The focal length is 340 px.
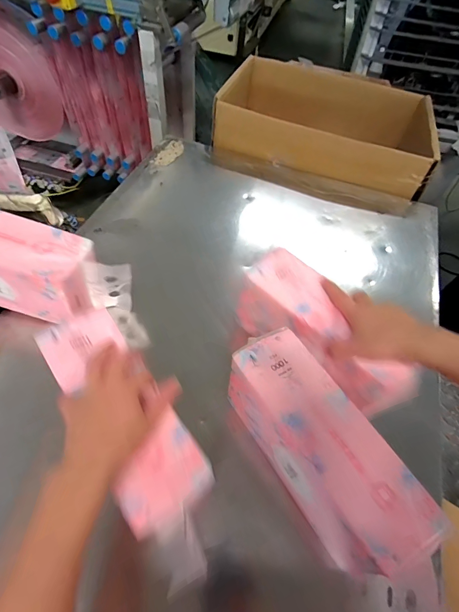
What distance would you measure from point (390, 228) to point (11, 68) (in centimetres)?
165.9

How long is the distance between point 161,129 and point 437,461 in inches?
51.71

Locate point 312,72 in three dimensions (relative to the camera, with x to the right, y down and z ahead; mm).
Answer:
(243, -685, 989)

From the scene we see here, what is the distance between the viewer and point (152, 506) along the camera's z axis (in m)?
0.315

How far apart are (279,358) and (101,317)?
22.8 cm

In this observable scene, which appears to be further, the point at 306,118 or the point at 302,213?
the point at 306,118

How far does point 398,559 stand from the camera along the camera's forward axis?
0.301 metres

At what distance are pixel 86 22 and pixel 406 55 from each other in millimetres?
1198

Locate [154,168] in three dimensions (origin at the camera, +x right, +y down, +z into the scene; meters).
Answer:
(-0.180, -0.329, 0.809)

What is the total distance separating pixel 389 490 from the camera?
33.5 cm

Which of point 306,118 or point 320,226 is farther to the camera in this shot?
point 306,118

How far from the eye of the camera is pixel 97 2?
1055 millimetres

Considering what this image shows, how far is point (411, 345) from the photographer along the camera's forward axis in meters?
0.372

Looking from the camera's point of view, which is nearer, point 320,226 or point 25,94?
point 320,226

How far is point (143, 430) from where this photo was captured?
327 mm

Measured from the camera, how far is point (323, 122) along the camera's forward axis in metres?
1.047

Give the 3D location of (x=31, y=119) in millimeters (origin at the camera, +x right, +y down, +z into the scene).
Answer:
(-912, -859, 1553)

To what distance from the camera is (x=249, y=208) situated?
30.58 inches

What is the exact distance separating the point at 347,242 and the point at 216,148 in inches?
16.84

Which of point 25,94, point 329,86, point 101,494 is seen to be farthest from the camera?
point 25,94

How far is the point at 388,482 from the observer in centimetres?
33.8

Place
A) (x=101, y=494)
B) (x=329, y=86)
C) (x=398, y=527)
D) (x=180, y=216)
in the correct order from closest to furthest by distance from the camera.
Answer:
(x=101, y=494), (x=398, y=527), (x=180, y=216), (x=329, y=86)
